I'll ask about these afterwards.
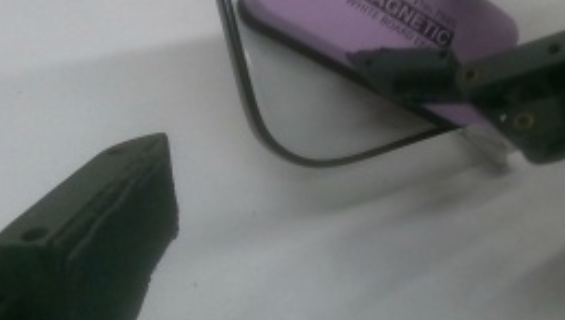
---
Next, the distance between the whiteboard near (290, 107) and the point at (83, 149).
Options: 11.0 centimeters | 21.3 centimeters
11.0 centimeters

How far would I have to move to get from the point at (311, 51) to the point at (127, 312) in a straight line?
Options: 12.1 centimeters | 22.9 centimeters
12.1 centimeters

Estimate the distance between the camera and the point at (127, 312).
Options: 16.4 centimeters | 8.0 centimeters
8.0 centimeters

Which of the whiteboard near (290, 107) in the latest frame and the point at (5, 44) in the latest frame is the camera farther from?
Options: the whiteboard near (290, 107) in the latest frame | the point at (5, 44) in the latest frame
the point at (5, 44) in the latest frame

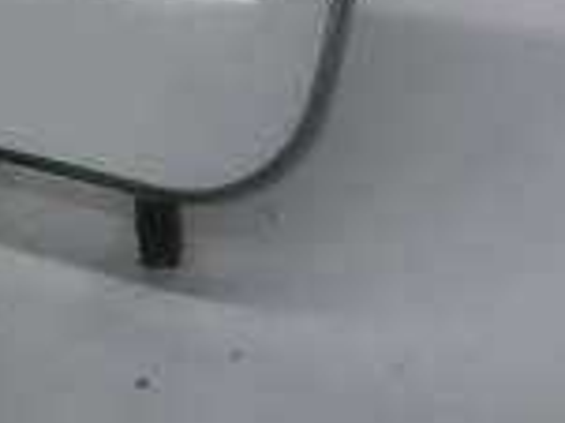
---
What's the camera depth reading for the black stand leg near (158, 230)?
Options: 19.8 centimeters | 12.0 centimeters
19.8 centimeters

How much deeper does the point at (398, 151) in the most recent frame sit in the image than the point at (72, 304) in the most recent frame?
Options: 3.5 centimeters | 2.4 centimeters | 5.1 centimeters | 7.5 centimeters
5.1 centimeters

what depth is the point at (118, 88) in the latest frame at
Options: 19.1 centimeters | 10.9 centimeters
19.1 centimeters

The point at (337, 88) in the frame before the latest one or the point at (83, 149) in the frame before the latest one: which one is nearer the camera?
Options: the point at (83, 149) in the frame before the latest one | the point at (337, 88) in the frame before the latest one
the point at (337, 88) in the frame before the latest one

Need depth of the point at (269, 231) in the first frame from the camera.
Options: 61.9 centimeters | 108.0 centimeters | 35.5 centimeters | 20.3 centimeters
20.3 centimeters

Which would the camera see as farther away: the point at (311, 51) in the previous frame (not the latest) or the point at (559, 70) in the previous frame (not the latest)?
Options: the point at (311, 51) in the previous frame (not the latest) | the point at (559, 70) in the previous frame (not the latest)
the point at (311, 51) in the previous frame (not the latest)

